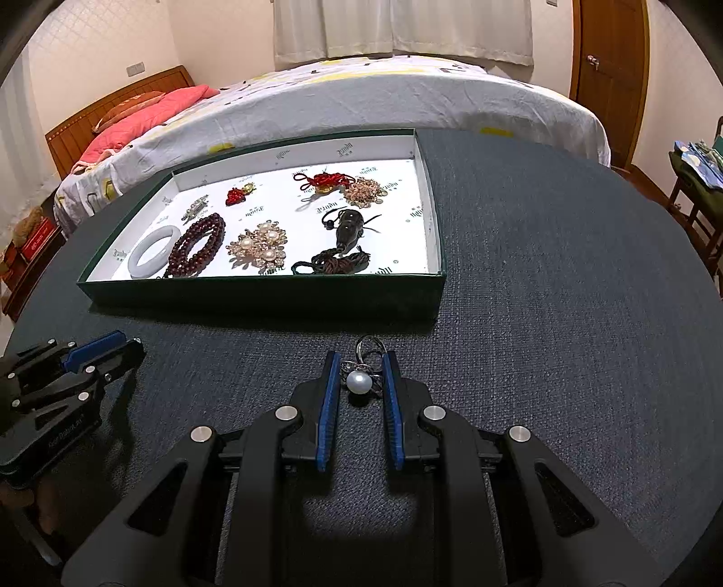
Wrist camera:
Depth estimate for pixel [311, 465], please.
=> around 2.5 in
is the camera less than 1.3 in away from pixel [450, 438]
=> no
If I drew a straight line from pixel [450, 438] to pixel [434, 305], how long would it be?
=> around 3.0 in
How far apart, point to point, are pixel [418, 432] and pixel [311, 465]?
=> around 1.3 in
Which of these two is further from the camera: pixel [418, 432], pixel [565, 182]?
=> pixel [565, 182]
Given pixel [534, 323] and pixel [499, 160], return the one closer to the camera.
=> pixel [534, 323]
